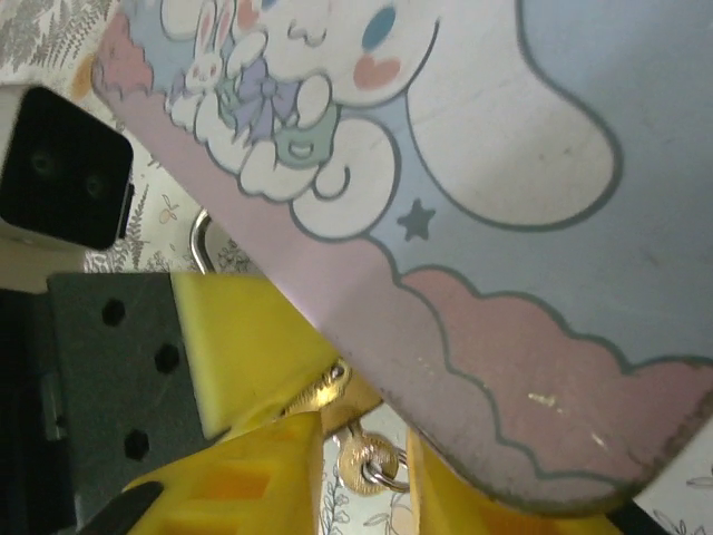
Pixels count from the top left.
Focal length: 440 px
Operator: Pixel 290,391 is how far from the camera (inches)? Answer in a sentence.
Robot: The range from the camera to pixel 290,391 is 3.6 inches.
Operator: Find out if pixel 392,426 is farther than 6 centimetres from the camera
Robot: yes
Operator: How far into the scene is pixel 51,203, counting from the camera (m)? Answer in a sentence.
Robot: Pixel 51,203 sits 0.127 metres from the camera.
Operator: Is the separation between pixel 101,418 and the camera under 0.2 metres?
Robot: yes
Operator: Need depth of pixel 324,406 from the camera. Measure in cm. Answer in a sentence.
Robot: Pixel 324,406 lies at roughly 9.9 centimetres from the camera.
